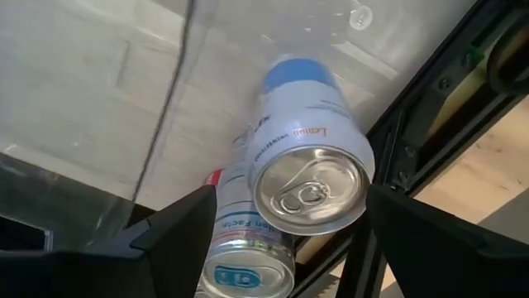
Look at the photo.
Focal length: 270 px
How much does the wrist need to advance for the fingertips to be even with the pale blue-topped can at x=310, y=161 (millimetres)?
Estimated 12 mm.
